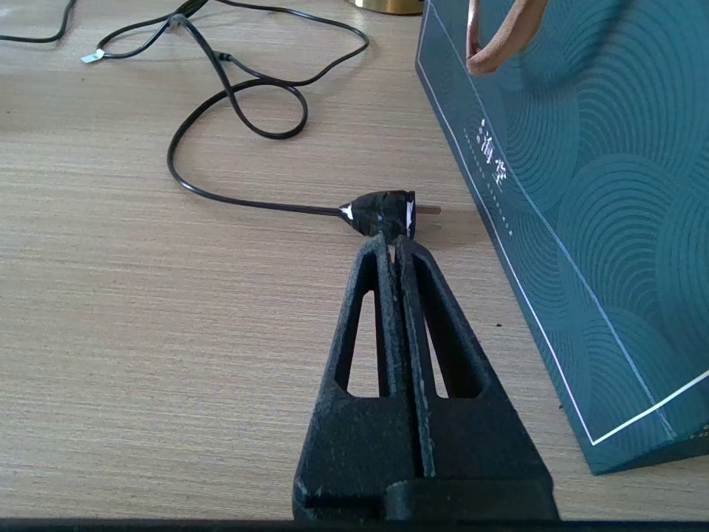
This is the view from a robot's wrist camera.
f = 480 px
The spot at pixel (x=114, y=307) is at a depth of twenty-five centimetres.
The range from the camera to the bench at (x=61, y=295) is twenty-six centimetres.
From the lens, the spot at pixel (x=641, y=309) is about seventeen centimetres away.
In camera coordinates, the spot at pixel (x=650, y=505) has a depth of twenty-one centimetres.
